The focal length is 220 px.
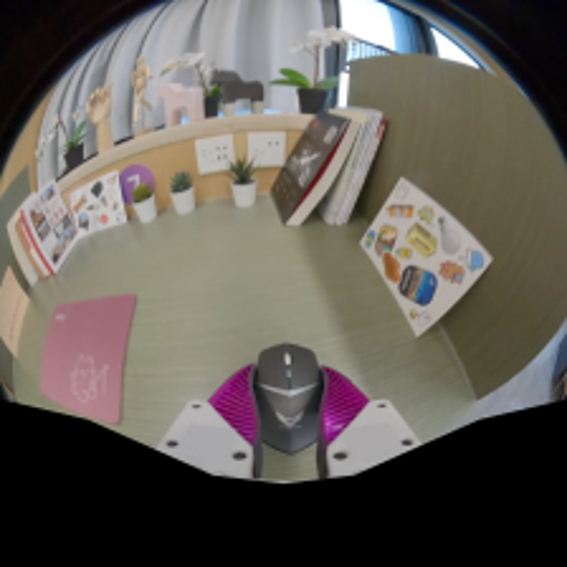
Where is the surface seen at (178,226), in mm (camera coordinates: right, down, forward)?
(-231, -123, 436)

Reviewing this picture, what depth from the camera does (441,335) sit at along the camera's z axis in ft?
0.84

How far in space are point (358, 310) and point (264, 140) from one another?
1.384ft

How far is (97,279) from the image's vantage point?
32.3 centimetres

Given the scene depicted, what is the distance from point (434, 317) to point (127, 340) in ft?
1.36

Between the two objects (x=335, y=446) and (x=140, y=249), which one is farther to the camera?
(x=140, y=249)

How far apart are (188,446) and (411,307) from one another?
30.7 centimetres

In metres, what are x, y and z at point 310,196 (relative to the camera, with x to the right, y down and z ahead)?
(0.048, -0.159, 0.385)

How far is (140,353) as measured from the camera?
0.769 feet

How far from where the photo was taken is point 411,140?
0.25m

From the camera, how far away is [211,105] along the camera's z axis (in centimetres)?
49.7

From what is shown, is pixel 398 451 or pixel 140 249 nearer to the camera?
pixel 398 451

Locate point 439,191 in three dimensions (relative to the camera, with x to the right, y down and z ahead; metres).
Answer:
(0.221, -0.130, 0.236)

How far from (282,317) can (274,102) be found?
32.59 inches

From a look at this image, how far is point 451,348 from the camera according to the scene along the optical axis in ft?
0.79

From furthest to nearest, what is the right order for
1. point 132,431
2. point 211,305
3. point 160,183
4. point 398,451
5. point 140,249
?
point 160,183, point 140,249, point 211,305, point 132,431, point 398,451

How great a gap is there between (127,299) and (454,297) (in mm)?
469

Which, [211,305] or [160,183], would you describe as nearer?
[211,305]

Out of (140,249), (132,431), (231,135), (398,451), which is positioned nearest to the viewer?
(398,451)

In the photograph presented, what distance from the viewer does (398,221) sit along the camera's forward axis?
31.2 cm

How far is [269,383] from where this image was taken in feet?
0.40

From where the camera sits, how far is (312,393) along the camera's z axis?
0.391ft

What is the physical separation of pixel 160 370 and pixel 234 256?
0.22 m
